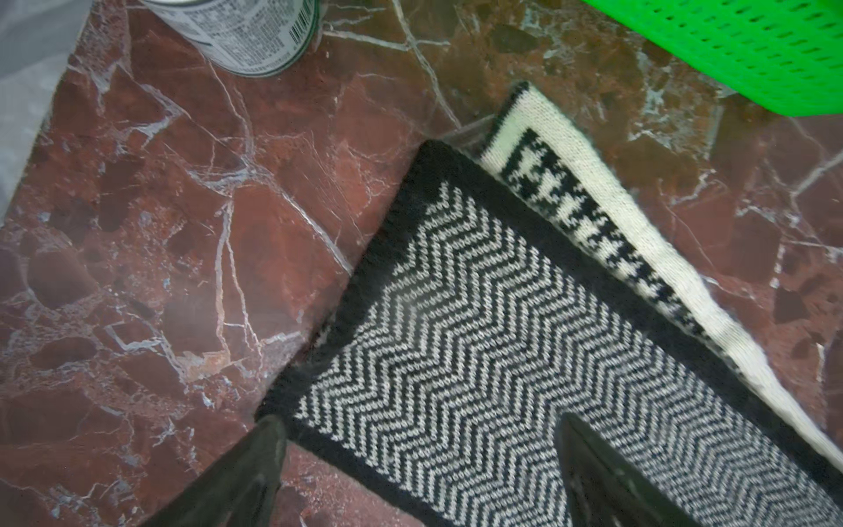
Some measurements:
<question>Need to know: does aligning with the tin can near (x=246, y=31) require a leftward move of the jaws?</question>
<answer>yes</answer>
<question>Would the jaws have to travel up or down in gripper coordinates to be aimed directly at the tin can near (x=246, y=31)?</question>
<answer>Up.</answer>
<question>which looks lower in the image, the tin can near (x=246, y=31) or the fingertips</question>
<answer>The fingertips.</answer>
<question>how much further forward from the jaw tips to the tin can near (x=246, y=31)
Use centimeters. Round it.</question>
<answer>10cm forward.</answer>
